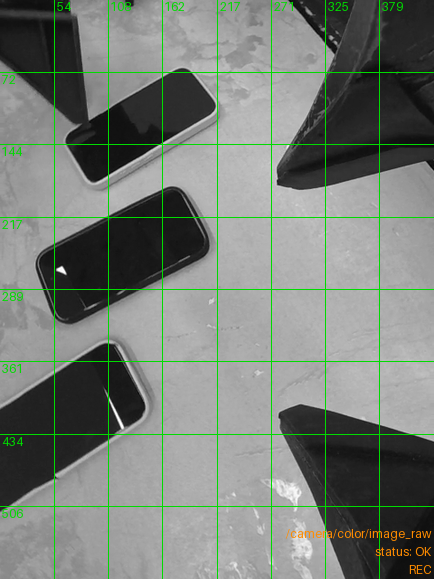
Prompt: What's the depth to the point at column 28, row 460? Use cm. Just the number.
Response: 30.7

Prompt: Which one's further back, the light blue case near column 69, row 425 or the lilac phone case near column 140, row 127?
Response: lilac phone case

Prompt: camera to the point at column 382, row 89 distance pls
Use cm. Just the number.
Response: 7.5

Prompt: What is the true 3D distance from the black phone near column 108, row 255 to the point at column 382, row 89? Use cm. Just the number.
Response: 30.1

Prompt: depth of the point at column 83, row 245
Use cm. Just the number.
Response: 35.1

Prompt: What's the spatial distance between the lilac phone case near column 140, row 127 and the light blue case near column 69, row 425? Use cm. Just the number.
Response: 27.9

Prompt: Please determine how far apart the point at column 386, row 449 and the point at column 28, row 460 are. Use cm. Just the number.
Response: 29.0

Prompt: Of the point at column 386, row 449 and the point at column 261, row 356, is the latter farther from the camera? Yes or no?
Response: yes

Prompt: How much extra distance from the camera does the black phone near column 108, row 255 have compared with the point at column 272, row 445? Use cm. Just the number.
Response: 4.7

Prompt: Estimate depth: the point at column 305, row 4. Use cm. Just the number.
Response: 40.4

